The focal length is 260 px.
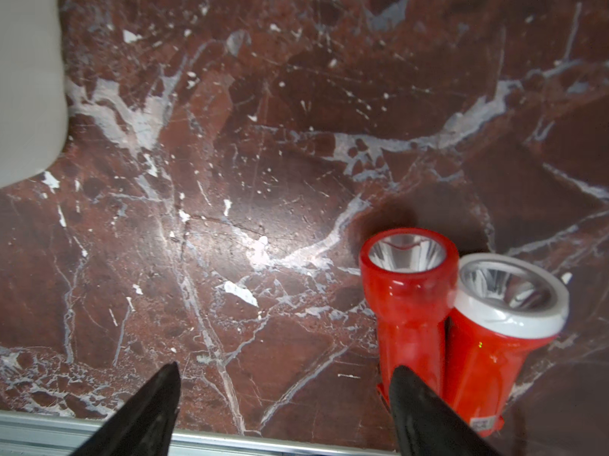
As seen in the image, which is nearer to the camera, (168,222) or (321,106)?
(321,106)

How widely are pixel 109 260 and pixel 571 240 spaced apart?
28.6 cm

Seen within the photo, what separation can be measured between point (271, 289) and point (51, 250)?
0.15 m

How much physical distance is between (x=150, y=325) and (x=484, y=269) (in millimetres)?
224

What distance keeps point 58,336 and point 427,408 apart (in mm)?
262

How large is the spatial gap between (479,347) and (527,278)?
4.2cm

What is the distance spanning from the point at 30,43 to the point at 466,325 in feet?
0.77

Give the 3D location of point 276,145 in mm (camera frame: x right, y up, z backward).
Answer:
(-16, 42, -139)

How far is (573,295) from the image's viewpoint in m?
0.18

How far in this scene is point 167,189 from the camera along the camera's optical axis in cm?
14.7

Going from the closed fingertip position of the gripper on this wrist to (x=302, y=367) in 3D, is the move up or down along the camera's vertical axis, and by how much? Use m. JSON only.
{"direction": "down", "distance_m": 0.051}

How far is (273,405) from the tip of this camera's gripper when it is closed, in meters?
0.15

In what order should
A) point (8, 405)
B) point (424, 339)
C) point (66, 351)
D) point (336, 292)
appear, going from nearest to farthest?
point (424, 339)
point (336, 292)
point (66, 351)
point (8, 405)

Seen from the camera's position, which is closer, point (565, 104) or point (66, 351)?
point (565, 104)

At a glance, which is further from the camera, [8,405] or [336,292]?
[8,405]

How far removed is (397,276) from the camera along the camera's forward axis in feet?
0.40

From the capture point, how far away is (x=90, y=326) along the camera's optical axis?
0.19 m

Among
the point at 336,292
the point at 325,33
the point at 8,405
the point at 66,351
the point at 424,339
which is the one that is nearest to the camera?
the point at 325,33

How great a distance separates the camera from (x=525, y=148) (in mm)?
143

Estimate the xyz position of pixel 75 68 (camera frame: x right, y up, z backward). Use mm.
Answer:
(-118, 76, -122)

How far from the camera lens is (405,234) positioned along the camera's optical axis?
0.484ft

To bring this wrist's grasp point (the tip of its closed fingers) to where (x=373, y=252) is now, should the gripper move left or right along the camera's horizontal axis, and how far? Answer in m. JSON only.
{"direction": "right", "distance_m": 0.044}

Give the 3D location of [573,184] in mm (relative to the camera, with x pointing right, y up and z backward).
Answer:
(142, 21, -150)

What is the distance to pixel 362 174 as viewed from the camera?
0.479 feet

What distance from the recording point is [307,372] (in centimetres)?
20.3

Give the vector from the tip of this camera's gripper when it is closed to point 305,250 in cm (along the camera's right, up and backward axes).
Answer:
(0.8, 3.8, -6.8)

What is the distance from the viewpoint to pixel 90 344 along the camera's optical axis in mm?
192
